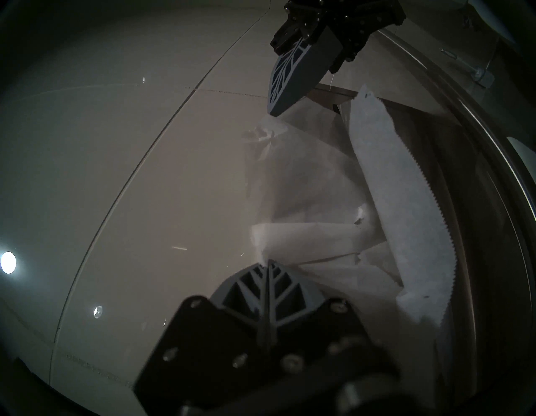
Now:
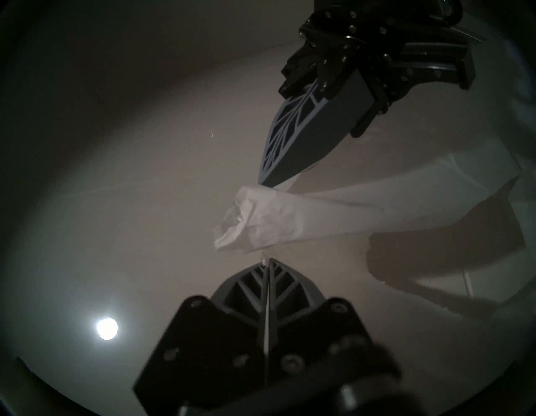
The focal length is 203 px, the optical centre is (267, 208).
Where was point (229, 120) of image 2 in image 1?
[106, 54]
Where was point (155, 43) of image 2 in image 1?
out of view
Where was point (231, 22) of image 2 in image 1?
out of view
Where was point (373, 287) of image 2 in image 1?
[86, 151]
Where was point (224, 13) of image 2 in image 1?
out of view
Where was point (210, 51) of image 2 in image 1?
out of view
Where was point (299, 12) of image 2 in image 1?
out of view
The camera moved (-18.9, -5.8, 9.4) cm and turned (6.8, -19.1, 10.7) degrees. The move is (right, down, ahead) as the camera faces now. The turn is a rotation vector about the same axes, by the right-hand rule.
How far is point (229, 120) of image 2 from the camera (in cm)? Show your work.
Same point in image 1: (106, 54)
Lens distortion: too large to triangulate
Depth by eye ≈ 37.3 cm
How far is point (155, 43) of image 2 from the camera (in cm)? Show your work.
Same point in image 1: out of view, so can't triangulate
Depth by eye ≈ 76.8 cm
